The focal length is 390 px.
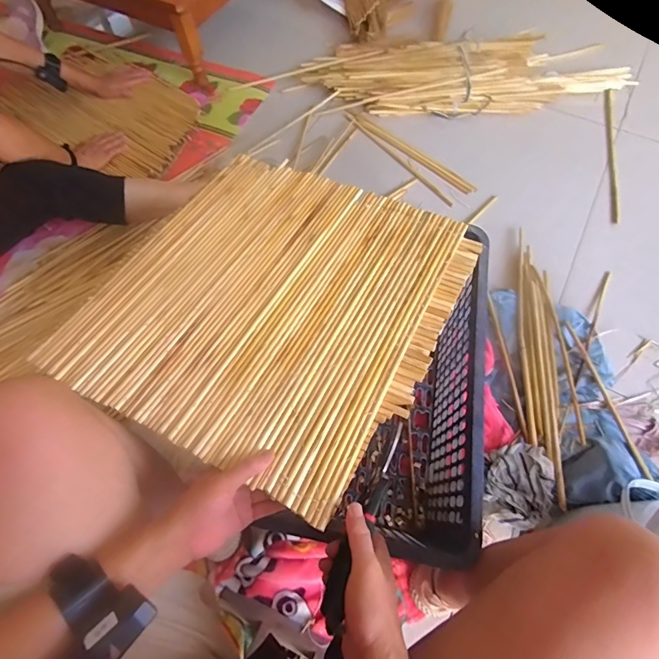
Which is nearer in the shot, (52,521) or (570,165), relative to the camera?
(52,521)

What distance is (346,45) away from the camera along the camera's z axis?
127.5 centimetres

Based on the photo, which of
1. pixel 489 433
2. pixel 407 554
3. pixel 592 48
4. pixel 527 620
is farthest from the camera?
pixel 592 48

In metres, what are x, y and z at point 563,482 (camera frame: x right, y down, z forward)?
(0.420, 0.275, 0.707)

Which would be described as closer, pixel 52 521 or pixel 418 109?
pixel 52 521

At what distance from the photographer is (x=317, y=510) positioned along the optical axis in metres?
0.40

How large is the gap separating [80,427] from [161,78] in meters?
1.27

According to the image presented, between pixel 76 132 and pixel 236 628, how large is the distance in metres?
1.38

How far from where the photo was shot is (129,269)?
58.1cm

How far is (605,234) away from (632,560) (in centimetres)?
96.5

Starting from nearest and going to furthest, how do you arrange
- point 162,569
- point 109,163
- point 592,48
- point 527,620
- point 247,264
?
1. point 527,620
2. point 162,569
3. point 247,264
4. point 109,163
5. point 592,48

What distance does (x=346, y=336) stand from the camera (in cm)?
51.7

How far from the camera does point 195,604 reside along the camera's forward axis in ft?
1.41

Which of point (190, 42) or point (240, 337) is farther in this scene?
point (190, 42)

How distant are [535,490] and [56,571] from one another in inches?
26.92

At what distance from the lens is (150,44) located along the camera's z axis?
137.3cm

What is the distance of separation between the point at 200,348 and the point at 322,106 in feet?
3.26

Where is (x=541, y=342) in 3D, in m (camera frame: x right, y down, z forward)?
(0.449, 0.027, 0.835)

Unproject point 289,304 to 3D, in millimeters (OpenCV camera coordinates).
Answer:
(-55, -35, 548)

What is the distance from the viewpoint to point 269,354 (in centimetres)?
50.3

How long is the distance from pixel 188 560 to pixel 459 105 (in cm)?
130.9

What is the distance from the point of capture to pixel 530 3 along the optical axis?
1.40 metres

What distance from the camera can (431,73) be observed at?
114.3 cm
